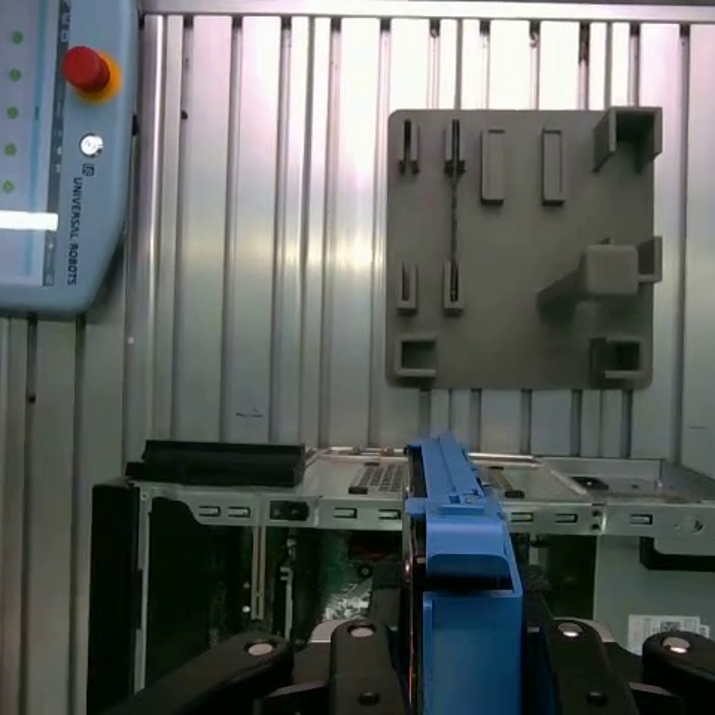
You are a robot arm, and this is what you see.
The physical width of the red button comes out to 3.0 cm.
